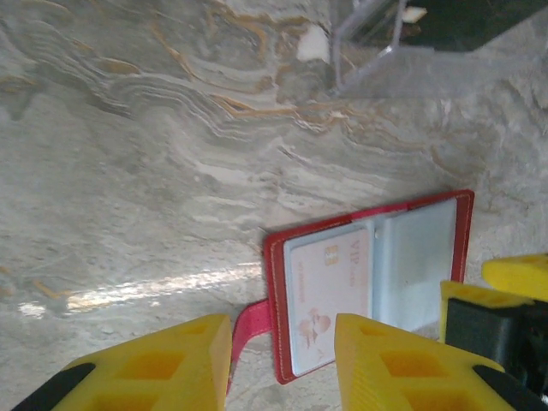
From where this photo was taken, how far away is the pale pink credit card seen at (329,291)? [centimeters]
20.6 cm
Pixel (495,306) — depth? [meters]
0.166 m
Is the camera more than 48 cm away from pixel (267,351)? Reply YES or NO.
NO
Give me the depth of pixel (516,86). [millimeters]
240 mm
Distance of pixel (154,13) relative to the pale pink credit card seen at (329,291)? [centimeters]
17.0 cm
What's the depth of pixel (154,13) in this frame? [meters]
0.137 m
